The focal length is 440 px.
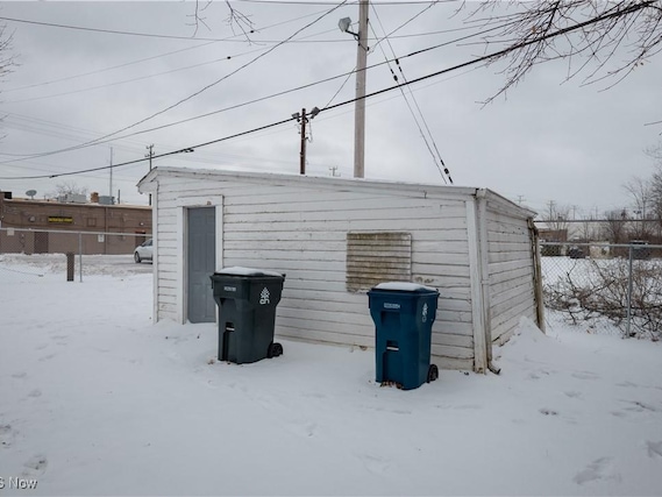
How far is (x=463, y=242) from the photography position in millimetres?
5364

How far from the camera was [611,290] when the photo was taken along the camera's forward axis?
27.4ft

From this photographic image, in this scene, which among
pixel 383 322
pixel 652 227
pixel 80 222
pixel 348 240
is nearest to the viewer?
pixel 383 322

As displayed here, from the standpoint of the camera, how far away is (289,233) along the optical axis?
6.74 m

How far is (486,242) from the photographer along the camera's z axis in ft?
17.7

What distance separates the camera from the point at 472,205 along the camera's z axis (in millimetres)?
5271

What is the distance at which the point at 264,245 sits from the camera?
6.98 metres

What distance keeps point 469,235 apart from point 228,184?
4.01m

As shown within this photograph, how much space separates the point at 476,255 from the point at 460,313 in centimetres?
74

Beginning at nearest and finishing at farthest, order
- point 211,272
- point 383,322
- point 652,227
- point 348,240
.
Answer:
1. point 383,322
2. point 348,240
3. point 211,272
4. point 652,227

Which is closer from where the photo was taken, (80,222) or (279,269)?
(279,269)

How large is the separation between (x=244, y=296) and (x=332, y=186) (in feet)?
6.48

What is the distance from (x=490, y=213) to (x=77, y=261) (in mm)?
24949

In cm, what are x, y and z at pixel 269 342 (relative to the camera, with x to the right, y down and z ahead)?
(-83, 127, 602)

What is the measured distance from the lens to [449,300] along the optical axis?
17.8 feet

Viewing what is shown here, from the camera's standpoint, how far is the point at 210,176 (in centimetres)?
744

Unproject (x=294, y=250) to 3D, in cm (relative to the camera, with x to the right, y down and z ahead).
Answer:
(-54, 4, 670)

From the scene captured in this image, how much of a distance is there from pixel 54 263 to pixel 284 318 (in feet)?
63.5

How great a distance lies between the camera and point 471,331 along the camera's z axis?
5.27 meters

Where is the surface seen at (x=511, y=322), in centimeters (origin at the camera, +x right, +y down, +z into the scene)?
(267, 110, 649)

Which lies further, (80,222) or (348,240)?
(80,222)

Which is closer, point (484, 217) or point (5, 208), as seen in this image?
point (484, 217)

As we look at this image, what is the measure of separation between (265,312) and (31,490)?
3.24 m
